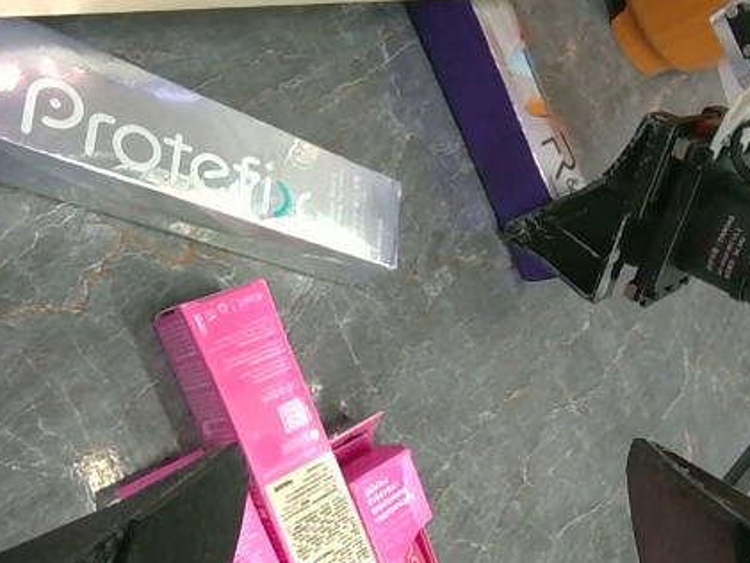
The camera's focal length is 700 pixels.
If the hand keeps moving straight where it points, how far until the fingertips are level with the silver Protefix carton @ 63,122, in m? 0.127
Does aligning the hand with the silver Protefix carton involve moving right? No
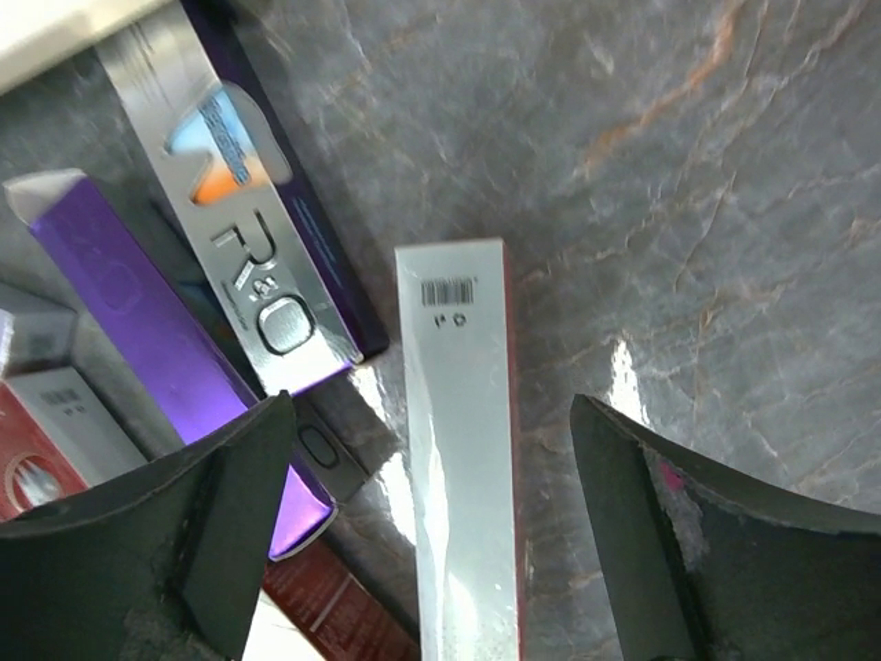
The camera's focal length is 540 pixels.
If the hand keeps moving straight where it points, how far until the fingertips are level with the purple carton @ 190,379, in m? 0.053
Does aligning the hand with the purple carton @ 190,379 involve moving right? No
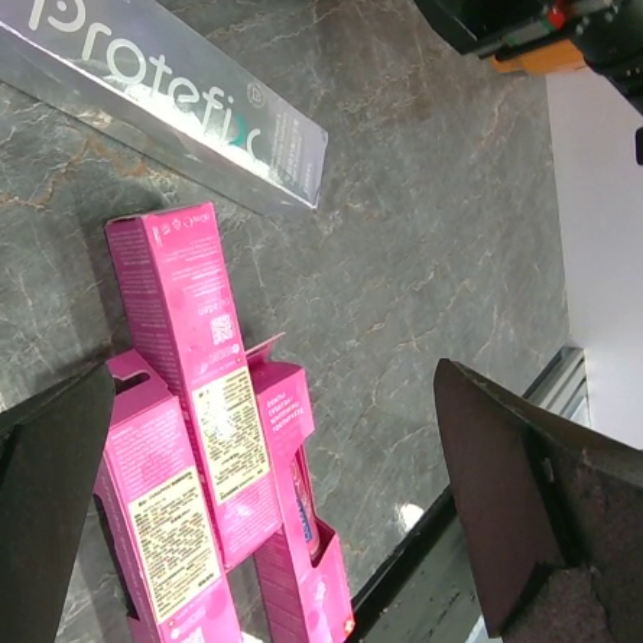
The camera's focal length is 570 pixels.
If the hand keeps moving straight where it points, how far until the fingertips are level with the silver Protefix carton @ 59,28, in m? 0.111
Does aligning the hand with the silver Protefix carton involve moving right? No
